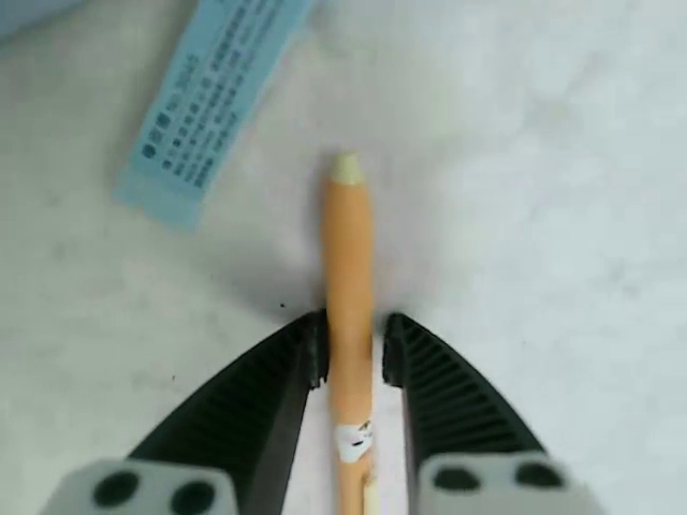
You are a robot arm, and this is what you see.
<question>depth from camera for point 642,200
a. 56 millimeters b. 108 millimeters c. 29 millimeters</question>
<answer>b</answer>
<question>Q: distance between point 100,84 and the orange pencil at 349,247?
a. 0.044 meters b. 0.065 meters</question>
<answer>b</answer>
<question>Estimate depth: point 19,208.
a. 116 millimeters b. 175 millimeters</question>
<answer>a</answer>
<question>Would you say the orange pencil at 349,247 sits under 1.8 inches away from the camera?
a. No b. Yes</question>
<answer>a</answer>
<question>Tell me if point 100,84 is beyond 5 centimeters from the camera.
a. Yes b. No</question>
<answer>a</answer>
